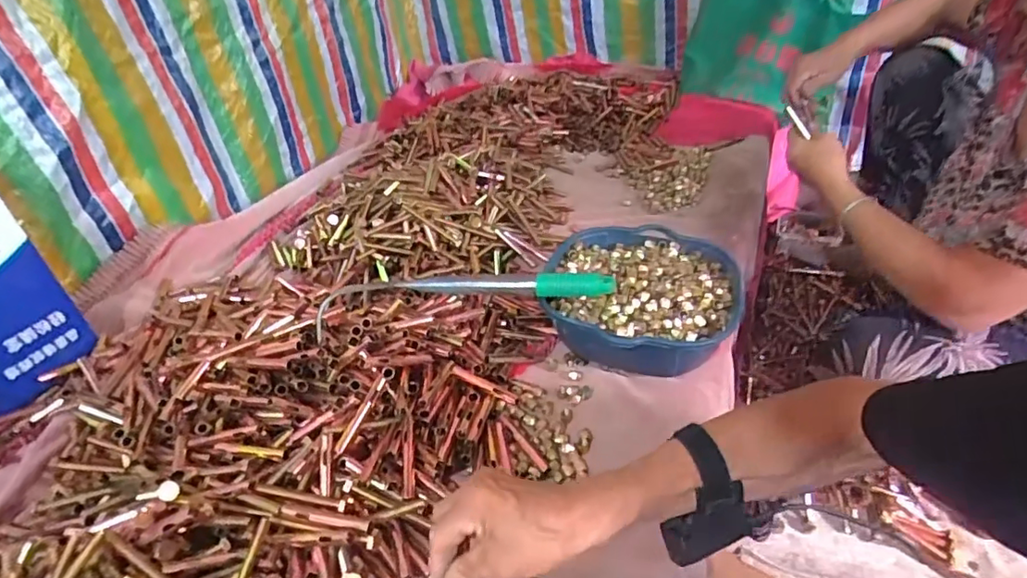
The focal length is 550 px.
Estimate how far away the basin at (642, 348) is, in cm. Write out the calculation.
Opposite edges: (539, 301), (745, 300)
Real span ≈ 25.3 cm
Span in the image = √((745 - 539)² + (301 - 300)²) = 206 px
Depth = focal length · real span / span in the image = 550 · 25.3 / 206 = 67.5 cm
